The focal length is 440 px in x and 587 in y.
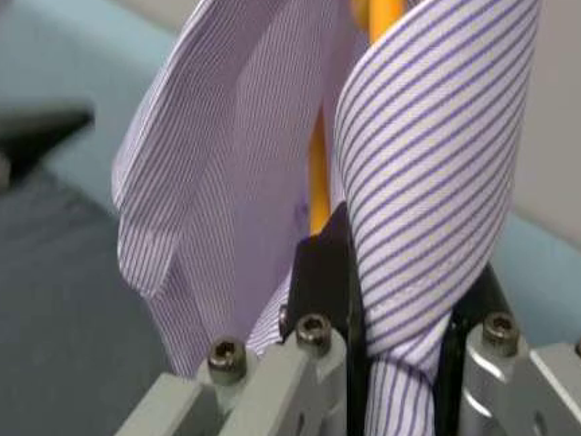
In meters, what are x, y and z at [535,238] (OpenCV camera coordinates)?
(0.377, 0.023, 0.631)

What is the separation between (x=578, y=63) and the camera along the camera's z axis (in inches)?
20.66

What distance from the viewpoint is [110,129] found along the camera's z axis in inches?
40.53

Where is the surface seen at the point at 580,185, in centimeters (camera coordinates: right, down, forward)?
(40.6, -3.5, 57.0)

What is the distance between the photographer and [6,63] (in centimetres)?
117.4

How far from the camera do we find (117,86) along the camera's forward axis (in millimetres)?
1001

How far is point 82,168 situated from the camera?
1.099 meters

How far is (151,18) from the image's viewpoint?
2.928 ft

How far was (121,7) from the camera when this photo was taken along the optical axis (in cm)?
92.5

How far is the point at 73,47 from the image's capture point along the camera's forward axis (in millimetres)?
1036

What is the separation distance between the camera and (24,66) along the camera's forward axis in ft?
3.736
